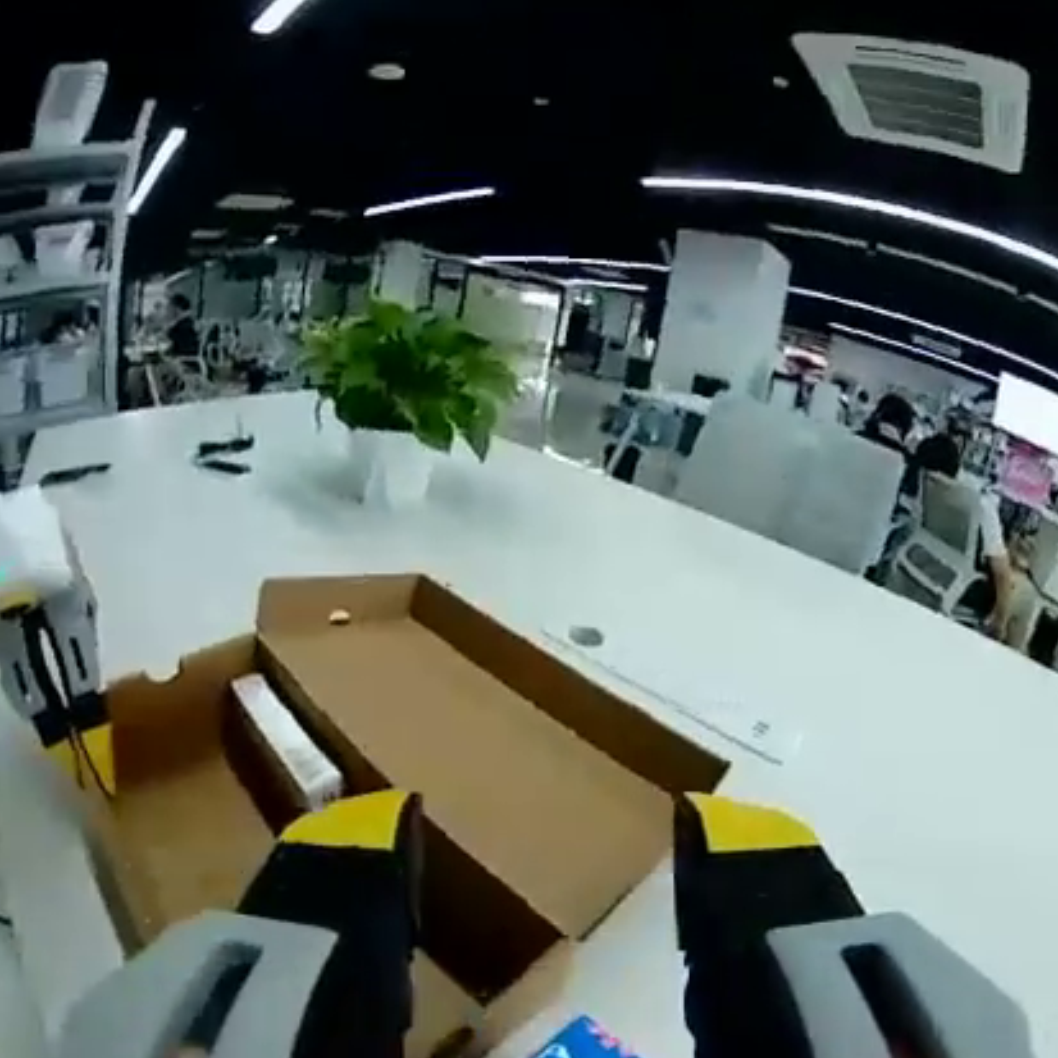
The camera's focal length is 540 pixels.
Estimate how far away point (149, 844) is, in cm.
24.9
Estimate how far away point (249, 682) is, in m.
0.332
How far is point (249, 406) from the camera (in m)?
1.502
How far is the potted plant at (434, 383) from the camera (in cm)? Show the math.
Real size ~ 26.2 cm
Edges: (344, 424), (501, 353)
Size in pixels = sqrt((501 - 344)**2 + (424 - 353)**2) = 172 px
Distance = focal length * real size / size in pixels = 540 * 26.2 / 172 = 82.3 cm
